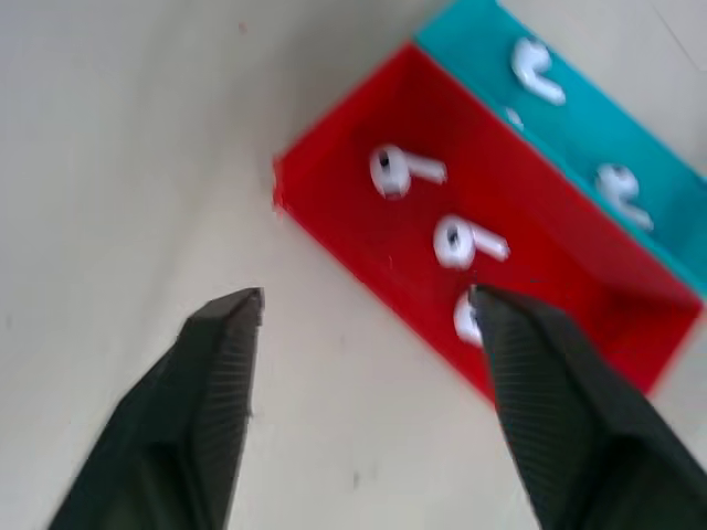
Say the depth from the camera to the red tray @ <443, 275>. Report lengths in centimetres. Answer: ~19.8 cm
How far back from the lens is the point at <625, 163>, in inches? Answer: ~8.8 in
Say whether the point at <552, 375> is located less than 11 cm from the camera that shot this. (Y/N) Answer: Y
